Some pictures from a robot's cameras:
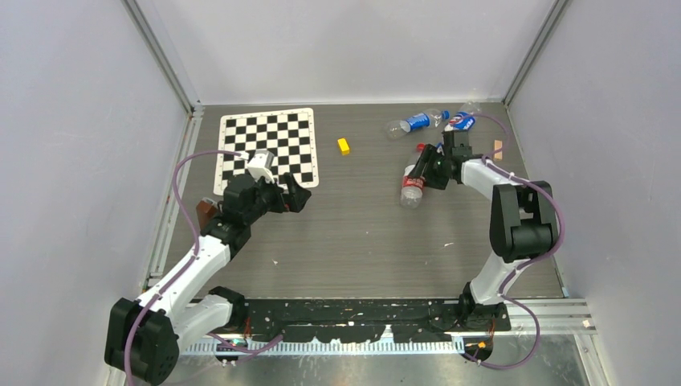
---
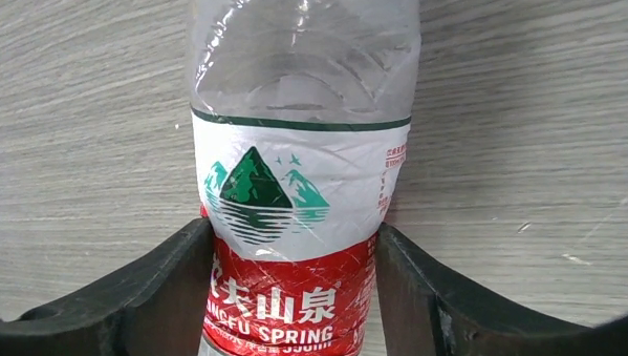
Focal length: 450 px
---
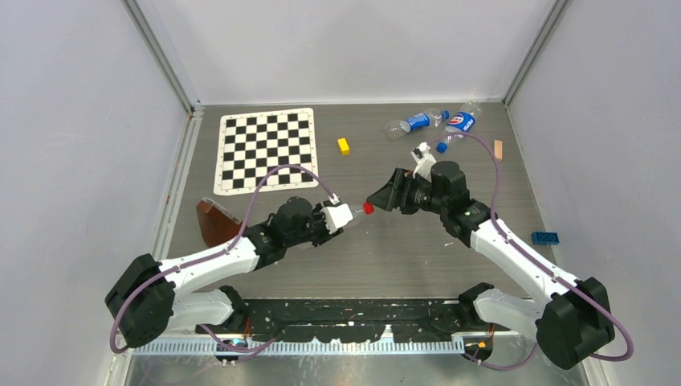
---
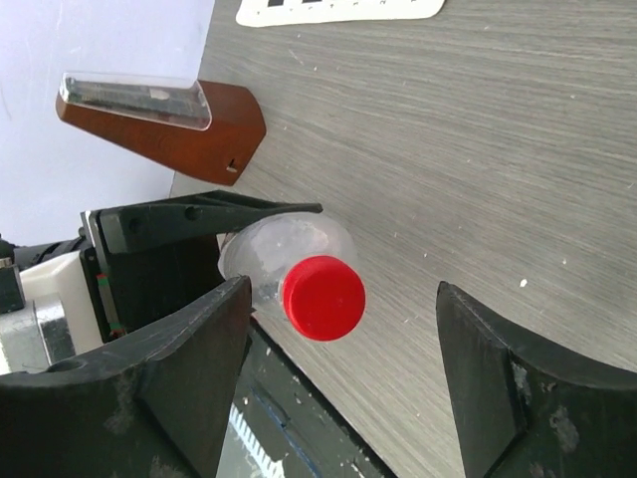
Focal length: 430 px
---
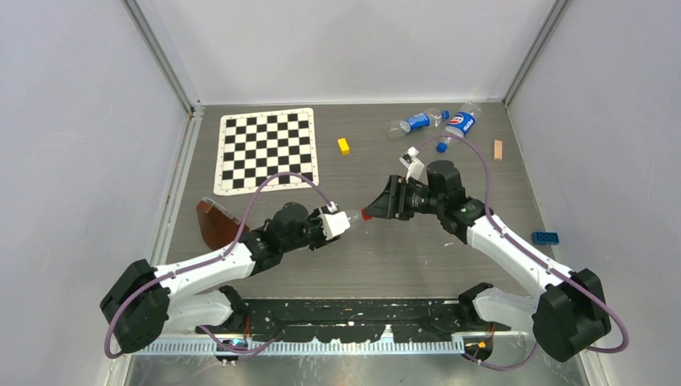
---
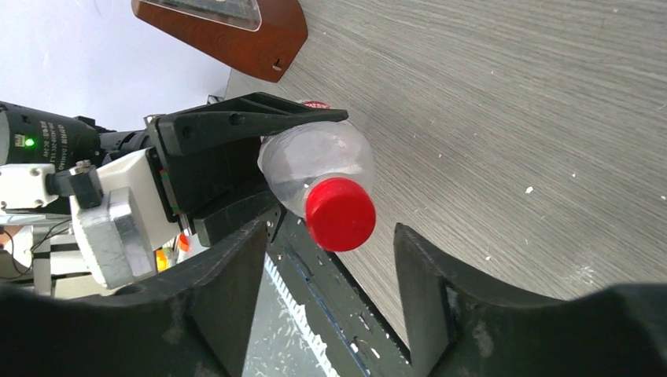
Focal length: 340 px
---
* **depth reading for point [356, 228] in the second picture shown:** 13 cm.
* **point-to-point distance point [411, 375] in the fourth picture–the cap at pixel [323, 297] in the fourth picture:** 21 cm.
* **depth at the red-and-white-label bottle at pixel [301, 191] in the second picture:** 12 cm.
